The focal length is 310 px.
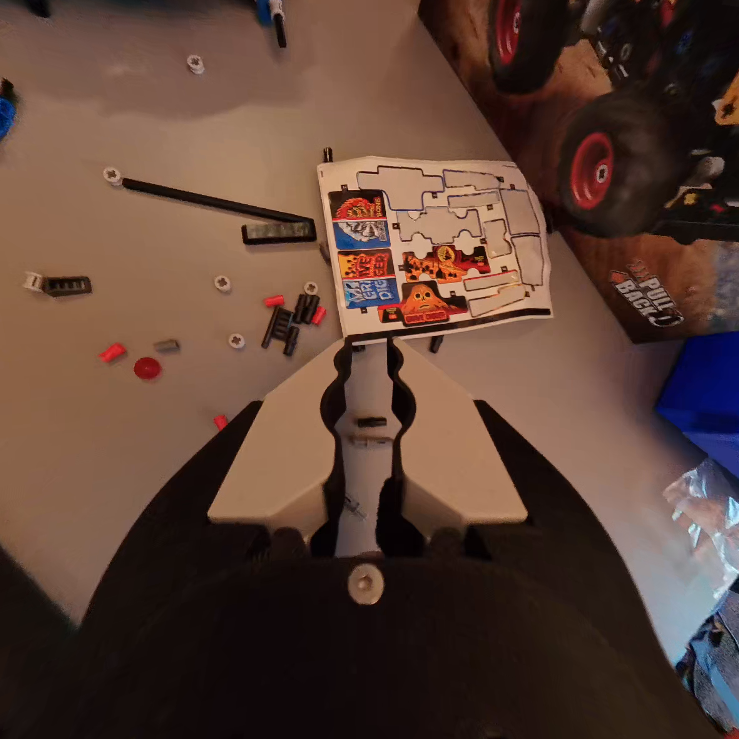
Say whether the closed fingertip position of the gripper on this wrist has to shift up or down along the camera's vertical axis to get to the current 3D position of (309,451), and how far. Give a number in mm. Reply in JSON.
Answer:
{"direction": "down", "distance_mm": 35}

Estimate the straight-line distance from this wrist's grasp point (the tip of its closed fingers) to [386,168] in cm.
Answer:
11.0

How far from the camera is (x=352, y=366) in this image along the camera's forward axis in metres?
0.18

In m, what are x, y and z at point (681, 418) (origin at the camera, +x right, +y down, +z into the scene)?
(0.204, 0.032, 0.203)

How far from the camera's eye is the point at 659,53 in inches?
4.97

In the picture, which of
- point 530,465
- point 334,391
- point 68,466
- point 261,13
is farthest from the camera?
point 261,13

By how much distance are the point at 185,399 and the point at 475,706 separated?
0.16 metres

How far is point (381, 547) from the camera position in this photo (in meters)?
0.17

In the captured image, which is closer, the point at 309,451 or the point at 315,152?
the point at 309,451

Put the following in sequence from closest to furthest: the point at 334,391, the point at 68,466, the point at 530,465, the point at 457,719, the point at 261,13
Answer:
1. the point at 457,719
2. the point at 530,465
3. the point at 334,391
4. the point at 68,466
5. the point at 261,13

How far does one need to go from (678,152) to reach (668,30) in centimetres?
4.5

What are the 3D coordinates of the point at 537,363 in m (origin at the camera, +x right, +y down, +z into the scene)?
(0.109, -0.004, 0.201)

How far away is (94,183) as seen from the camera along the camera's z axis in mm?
157

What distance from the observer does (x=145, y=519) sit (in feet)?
0.20

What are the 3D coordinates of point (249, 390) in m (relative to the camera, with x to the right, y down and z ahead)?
(-0.064, 0.011, 0.166)

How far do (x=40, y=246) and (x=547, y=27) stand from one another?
0.27 metres

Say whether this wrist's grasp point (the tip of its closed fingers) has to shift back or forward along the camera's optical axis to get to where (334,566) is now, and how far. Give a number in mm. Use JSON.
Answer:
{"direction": "back", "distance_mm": 101}

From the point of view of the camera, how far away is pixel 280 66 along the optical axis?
178mm

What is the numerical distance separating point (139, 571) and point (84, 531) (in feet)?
0.46

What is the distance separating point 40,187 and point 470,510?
0.769 ft

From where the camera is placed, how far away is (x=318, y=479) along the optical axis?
70 mm

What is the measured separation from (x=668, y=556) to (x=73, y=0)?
1.570 ft

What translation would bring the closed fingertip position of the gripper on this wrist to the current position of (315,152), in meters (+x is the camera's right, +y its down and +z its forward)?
(-0.032, -0.111, 0.028)

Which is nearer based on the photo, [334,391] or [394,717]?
[394,717]

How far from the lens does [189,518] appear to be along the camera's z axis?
0.204 feet

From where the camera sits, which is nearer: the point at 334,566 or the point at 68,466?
the point at 334,566

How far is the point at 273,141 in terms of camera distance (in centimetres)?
17.6
